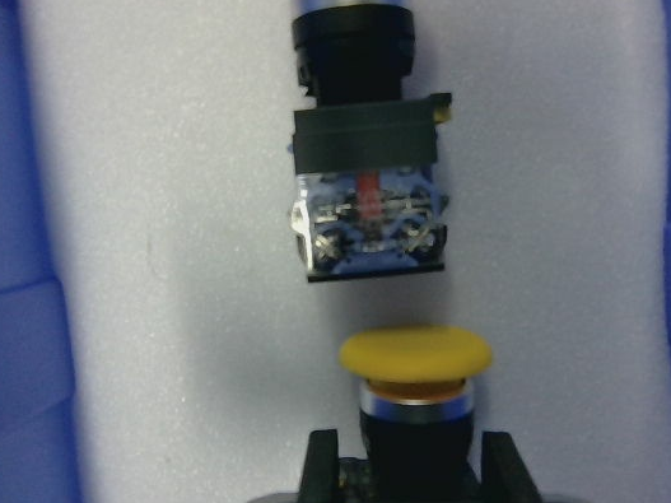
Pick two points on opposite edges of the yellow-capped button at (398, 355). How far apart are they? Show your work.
Physical span ≈ 3.9 cm
Opposite edges: (339, 355), (490, 355)
Span in pixels = 490 - 339 = 151 px
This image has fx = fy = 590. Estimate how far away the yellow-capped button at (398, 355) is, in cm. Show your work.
Depth = focal length · physical span / span in pixels = 590 · 3.9 / 151 = 15.2 cm
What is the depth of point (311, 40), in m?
0.132
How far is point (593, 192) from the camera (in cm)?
16.5
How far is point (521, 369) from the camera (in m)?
0.169
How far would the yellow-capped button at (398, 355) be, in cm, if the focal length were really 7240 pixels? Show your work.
Depth = focal length · physical span / span in pixels = 7240 · 3.9 / 151 = 187.0 cm
